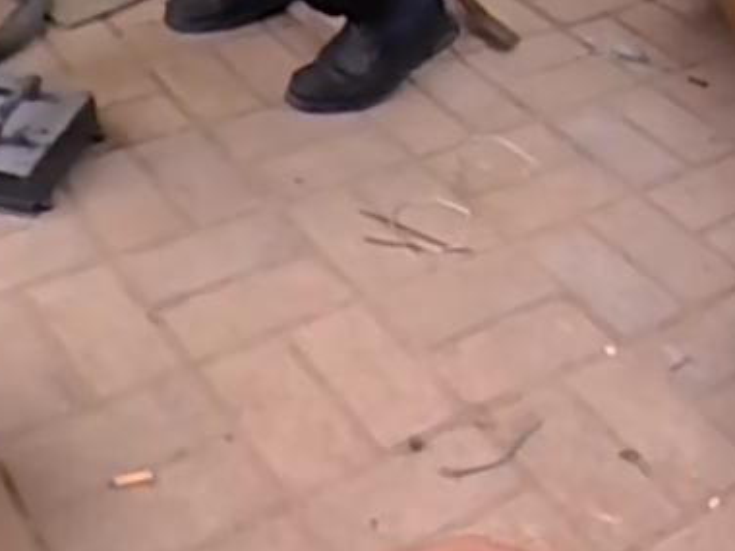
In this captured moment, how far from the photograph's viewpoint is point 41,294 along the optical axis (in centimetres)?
120.0

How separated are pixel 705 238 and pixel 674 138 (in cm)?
20.2

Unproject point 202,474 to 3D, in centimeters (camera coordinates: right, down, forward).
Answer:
(-14.4, 17.4, 102.8)

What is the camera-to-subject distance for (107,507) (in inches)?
39.56

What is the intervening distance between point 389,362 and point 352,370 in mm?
37

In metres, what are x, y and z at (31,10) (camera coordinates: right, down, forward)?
(-0.451, -0.358, 1.567)

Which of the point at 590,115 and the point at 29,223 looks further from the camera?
the point at 590,115

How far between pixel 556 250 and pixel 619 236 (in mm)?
78

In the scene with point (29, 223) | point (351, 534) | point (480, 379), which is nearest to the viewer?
point (351, 534)

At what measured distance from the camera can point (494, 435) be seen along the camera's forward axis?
105.1 cm

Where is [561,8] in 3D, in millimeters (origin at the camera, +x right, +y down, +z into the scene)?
(286, -392, 1663)

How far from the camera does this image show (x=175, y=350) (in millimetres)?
1141

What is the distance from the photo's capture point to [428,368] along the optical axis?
1124 mm

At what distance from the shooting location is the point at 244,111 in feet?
4.758

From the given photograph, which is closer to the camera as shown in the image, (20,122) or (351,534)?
(351,534)

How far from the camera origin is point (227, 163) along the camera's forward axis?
1379 mm

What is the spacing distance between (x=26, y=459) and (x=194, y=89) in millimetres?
600

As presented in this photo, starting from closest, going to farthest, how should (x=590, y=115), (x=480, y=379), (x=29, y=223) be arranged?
(x=480, y=379) → (x=29, y=223) → (x=590, y=115)

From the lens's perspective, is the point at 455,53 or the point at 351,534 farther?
the point at 455,53

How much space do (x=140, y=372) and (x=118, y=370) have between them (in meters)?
0.021

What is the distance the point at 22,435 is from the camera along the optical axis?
106.1 cm

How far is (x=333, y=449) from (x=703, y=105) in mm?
729

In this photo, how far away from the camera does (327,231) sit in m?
1.281
